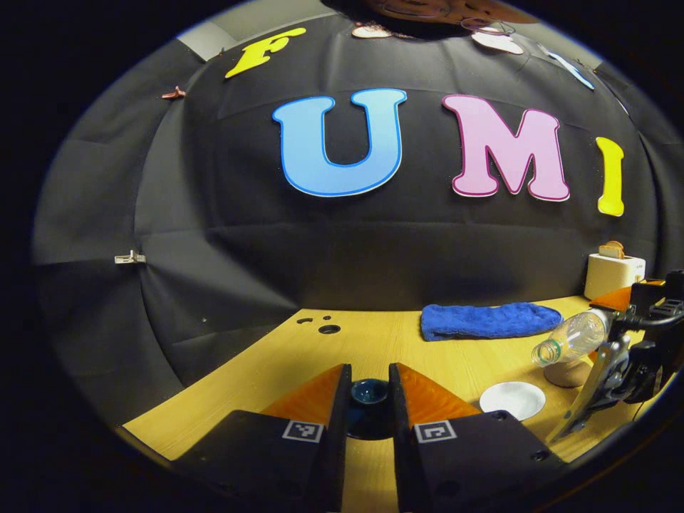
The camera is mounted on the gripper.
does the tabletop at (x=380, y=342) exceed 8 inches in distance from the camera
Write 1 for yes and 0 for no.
1
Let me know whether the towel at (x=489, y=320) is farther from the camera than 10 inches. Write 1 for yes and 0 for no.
1
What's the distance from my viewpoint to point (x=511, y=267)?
18.1 inches.
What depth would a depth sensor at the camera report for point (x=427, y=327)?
17.8 inches.
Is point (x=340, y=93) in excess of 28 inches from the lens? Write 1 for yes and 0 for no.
0
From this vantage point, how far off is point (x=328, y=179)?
18.7 inches.
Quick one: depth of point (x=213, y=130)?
19.2 inches.
